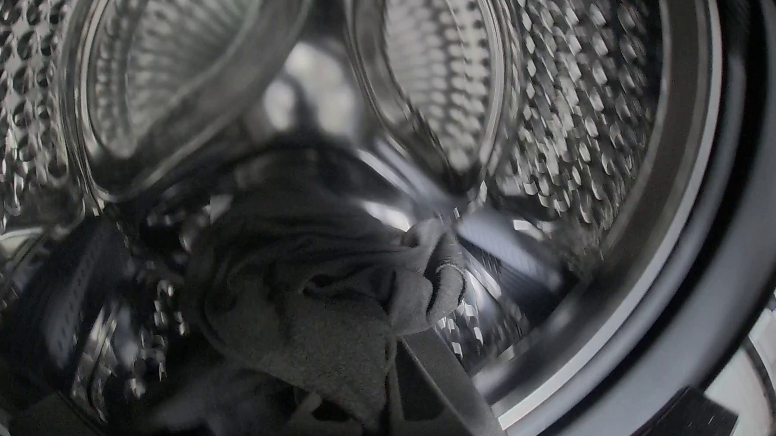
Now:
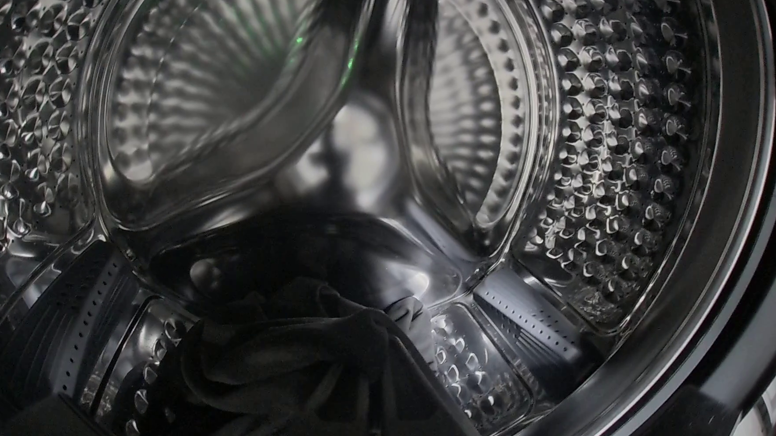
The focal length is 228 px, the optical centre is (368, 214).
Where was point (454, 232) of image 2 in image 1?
[429, 173]
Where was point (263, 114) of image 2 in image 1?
[228, 66]
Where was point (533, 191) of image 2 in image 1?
[505, 130]
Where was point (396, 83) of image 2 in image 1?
[349, 25]
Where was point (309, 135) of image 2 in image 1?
[271, 78]
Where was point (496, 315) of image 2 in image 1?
[477, 252]
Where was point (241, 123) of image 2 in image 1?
[206, 77]
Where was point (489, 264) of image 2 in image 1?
[466, 202]
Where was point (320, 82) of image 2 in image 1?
[278, 31]
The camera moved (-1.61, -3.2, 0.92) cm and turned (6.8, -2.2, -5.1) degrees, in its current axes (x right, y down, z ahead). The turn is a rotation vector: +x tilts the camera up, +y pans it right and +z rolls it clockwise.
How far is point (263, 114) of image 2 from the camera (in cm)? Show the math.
Same point in image 1: (228, 66)
Lens distortion: too large to triangulate
Depth by eye ≈ 13.9 cm
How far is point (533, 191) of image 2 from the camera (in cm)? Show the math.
Same point in image 1: (505, 130)
Lens distortion: too large to triangulate
Depth by eye ≈ 25.3 cm
